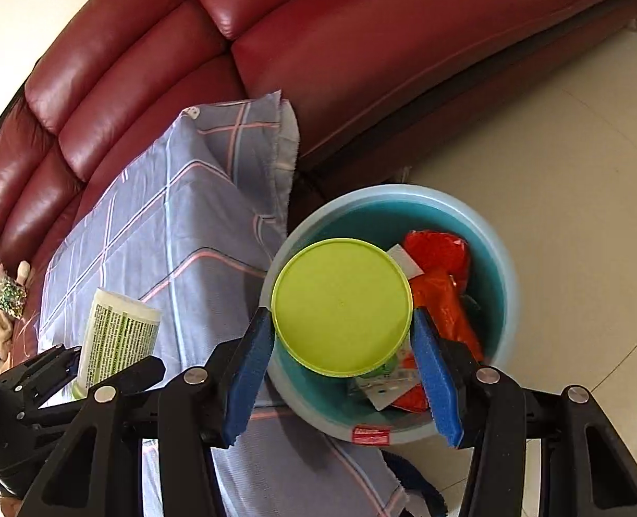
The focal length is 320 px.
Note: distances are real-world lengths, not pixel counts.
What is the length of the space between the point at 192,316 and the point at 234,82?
0.591m

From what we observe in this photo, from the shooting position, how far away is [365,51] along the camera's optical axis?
1.486ft

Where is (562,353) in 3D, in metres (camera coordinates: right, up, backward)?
(0.471, -0.198, -0.475)

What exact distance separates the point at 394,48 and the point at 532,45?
368mm

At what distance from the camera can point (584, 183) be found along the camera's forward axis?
55.0 centimetres

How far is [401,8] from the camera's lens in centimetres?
45.3

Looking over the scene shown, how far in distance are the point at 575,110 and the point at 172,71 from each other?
1.191 m

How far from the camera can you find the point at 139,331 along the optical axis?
0.586 feet

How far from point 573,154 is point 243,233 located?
78.5 cm

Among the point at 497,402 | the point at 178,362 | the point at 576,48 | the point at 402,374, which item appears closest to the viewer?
the point at 497,402

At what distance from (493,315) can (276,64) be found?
0.571 meters

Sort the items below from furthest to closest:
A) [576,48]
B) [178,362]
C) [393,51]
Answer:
[576,48] → [393,51] → [178,362]

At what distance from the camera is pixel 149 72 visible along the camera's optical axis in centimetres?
76.2

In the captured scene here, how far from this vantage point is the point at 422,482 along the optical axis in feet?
1.551

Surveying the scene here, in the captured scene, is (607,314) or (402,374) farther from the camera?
(607,314)

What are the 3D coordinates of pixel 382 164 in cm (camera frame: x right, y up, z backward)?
(13.2, 19.4, -63.1)

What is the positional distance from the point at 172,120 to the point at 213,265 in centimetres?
57.1

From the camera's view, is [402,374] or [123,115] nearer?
[402,374]

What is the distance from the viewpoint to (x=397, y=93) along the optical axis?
0.476m

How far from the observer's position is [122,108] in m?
0.796

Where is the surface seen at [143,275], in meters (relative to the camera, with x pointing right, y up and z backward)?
(-0.213, -0.023, -0.349)

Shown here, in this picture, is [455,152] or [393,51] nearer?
[393,51]

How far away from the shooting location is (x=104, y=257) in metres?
0.428
